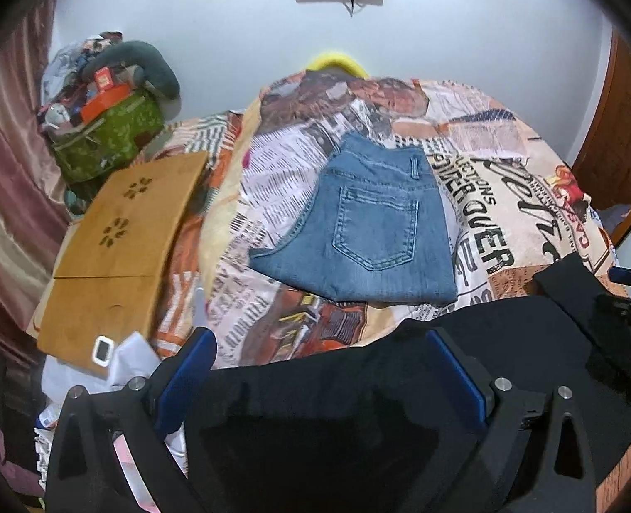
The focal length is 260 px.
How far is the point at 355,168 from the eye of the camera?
396mm

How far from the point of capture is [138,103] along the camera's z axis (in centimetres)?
90.2

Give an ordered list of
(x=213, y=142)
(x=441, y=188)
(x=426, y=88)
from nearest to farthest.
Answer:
(x=441, y=188) < (x=426, y=88) < (x=213, y=142)

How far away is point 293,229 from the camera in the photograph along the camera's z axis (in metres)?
0.348

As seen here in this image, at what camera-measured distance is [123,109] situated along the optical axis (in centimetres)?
80.3

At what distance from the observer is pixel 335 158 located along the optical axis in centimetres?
40.2

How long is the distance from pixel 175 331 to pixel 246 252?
0.172 m

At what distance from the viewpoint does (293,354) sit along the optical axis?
10.14 inches

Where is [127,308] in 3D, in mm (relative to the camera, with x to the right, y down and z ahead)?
(-282, 77, 302)

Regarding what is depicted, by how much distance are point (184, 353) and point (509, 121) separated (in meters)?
0.725

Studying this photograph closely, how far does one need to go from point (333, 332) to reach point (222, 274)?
13.6 cm

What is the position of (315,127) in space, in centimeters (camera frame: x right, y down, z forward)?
(0.0, -26.0, 46.8)

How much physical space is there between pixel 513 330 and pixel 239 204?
0.386m

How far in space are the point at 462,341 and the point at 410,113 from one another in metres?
0.504

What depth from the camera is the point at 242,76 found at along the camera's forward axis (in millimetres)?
1068

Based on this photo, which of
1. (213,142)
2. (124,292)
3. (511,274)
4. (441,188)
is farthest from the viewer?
(213,142)

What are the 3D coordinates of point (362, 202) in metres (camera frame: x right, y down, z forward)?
(0.070, -0.080, 0.370)

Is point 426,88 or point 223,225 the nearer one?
point 223,225

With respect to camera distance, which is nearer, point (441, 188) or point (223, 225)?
point (223, 225)

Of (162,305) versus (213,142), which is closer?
(162,305)

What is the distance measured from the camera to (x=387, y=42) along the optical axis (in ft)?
3.020

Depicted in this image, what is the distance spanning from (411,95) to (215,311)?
2.055 ft

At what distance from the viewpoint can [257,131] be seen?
478 millimetres
